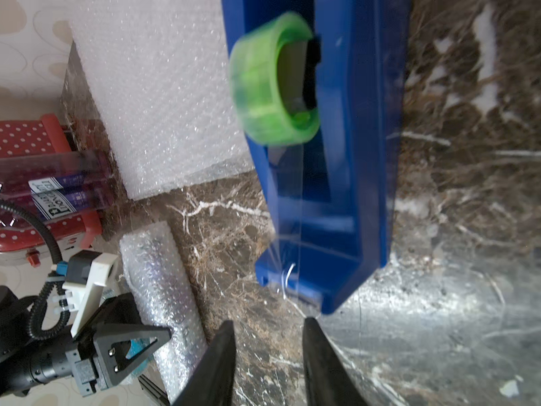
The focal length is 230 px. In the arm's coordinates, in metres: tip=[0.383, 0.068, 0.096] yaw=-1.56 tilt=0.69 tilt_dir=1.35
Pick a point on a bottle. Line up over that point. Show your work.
Bottle: pixel (17, 176)
Where the gripper would land: (294, 304)
Offset right in the picture ≈ -0.433 m
Offset up in the picture ≈ 0.008 m
Picture right, in the arm's axes = (cos(yaw), sin(yaw)) = (cos(-1.56), sin(-1.56)) = (0.011, -1.000)
Picture up, in the arm's axes = (-sin(yaw), cos(yaw)) = (1.000, 0.011)
Move = offset right × picture right + offset up × picture up = -0.433 × (0.011, -1.000) + 0.008 × (1.000, 0.011) = (0.003, 0.433) m
New position = tip + move = (0.383, 0.068) + (0.003, 0.433) = (0.386, 0.501) m
Length of the move = √(0.003² + 0.433²) = 0.433 m
Already lined up (within 0.02 m)? 0.433 ≥ 0.02, so no
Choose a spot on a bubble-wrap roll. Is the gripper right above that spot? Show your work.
Bubble-wrap roll: pixel (153, 266)
Where the gripper would land: (294, 304)
Offset right in the picture ≈ -0.217 m
Offset up in the picture ≈ -0.082 m, after correcting for the viewing angle (in raw pixels, the point is above the landing spot)
Picture right, in the arm's axes = (cos(yaw), sin(yaw)) = (cos(-1.56), sin(-1.56)) = (0.011, -1.000)
Picture up, in the arm's axes = (-sin(yaw), cos(yaw)) = (1.000, 0.011)
Move = offset right × picture right + offset up × picture up = -0.217 × (0.011, -1.000) + (-0.082) × (1.000, 0.011) = (-0.084, 0.216) m
New position = tip + move = (0.383, 0.068) + (-0.084, 0.216) = (0.299, 0.284) m
Length of the move = √((-0.084)² + 0.216²) = 0.232 m
Lined up (within 0.02 m)? 0.232 ≥ 0.02, so no
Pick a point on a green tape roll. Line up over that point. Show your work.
Green tape roll: pixel (275, 127)
Where the gripper would land: (294, 304)
Offset right in the picture ≈ -0.008 m
Offset up in the picture ≈ 0.075 m
Picture right, in the arm's axes = (cos(yaw), sin(yaw)) = (cos(-1.56), sin(-1.56)) = (0.011, -1.000)
Picture up, in the arm's axes = (-sin(yaw), cos(yaw)) = (1.000, 0.011)
Move = offset right × picture right + offset up × picture up = -0.008 × (0.011, -1.000) + 0.075 × (1.000, 0.011) = (0.075, 0.009) m
New position = tip + move = (0.383, 0.068) + (0.075, 0.009) = (0.458, 0.077) m
Length of the move = √(0.075² + 0.009²) = 0.076 m
Already lined up (within 0.02 m)? 0.076 ≥ 0.02, so no
